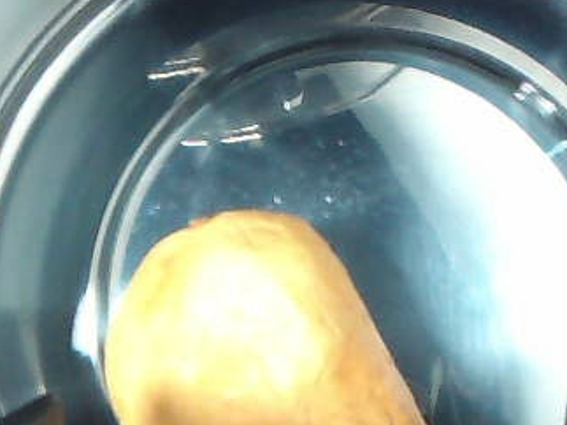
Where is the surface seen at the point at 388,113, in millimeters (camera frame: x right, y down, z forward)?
(27, -25, 200)

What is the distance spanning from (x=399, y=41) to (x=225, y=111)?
0.047 metres

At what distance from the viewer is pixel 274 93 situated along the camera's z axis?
7.91 inches

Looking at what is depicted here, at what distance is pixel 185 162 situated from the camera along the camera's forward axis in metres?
0.202

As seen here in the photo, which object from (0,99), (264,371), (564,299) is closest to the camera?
(264,371)

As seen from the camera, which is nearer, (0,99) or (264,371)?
(264,371)

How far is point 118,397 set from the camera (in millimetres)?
144

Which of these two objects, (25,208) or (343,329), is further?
(25,208)

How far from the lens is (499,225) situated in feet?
0.643

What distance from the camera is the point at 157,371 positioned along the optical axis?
138 millimetres

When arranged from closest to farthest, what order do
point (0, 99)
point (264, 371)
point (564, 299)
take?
point (264, 371) < point (0, 99) < point (564, 299)

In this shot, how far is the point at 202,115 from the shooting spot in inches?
7.94

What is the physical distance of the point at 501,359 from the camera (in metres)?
0.193

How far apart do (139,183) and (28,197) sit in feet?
0.090

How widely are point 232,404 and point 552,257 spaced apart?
0.100 m

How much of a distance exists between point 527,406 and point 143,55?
0.411 ft

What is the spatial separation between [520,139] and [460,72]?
0.022 meters

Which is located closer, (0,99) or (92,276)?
(0,99)

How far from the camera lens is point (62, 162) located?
0.190 m

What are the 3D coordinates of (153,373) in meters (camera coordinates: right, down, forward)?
(-0.023, 0.028, 0.139)

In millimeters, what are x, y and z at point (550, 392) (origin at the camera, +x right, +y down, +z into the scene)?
(65, 44, 191)

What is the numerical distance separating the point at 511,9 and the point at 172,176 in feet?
0.298

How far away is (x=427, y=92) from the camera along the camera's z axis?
0.656 feet
